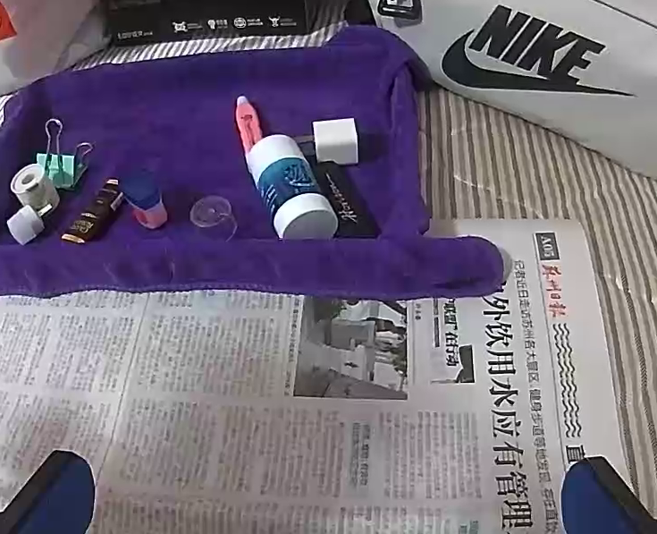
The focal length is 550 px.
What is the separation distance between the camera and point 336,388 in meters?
0.286

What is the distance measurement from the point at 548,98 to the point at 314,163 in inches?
7.02

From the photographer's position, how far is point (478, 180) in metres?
0.373

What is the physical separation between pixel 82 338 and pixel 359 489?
0.192 m

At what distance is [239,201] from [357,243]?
4.31 inches

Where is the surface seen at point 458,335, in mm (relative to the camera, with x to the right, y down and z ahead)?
(72, 38, 298)

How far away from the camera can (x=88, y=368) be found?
302 millimetres

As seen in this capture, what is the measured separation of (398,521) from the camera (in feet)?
0.772

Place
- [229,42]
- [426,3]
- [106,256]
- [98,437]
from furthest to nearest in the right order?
[229,42]
[426,3]
[106,256]
[98,437]

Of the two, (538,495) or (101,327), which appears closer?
(538,495)

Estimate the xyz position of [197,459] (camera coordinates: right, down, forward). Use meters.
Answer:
(-0.067, 0.098, 0.264)

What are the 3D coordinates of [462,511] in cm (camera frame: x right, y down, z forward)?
(6.4, 11.5, 23.6)

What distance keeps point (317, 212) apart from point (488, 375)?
0.131m

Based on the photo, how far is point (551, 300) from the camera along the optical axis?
30.2 centimetres

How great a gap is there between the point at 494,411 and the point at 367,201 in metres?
0.159

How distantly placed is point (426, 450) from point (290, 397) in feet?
0.251

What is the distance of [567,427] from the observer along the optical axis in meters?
0.258

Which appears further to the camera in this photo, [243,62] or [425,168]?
[243,62]

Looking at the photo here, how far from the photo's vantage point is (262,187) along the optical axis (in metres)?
0.336

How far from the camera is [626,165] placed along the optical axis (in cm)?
37.1

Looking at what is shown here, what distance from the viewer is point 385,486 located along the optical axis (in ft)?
0.815

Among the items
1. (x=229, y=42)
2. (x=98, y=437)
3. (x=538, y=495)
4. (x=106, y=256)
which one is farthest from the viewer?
(x=229, y=42)

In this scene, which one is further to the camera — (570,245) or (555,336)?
(570,245)
